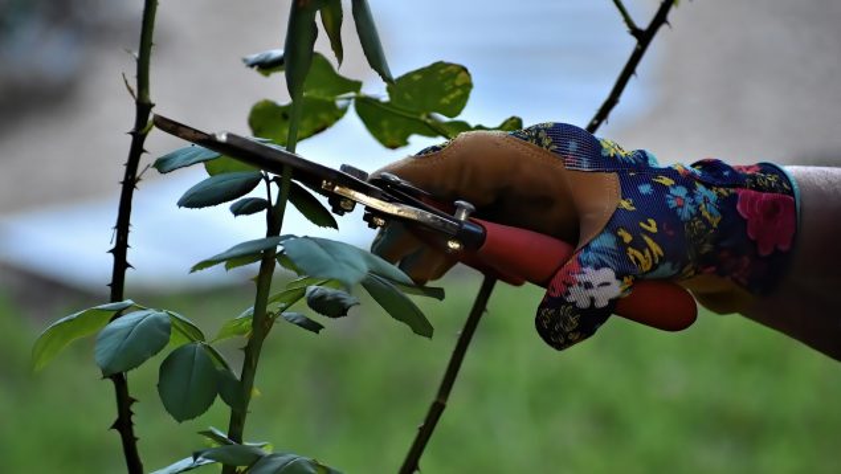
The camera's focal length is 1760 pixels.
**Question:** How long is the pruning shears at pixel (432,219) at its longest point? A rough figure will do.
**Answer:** 21 centimetres.

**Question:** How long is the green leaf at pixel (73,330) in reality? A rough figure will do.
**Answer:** 4 centimetres.

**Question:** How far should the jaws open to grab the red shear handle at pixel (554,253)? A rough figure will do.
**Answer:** 2 centimetres.

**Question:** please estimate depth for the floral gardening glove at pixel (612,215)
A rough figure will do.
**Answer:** 66 centimetres.

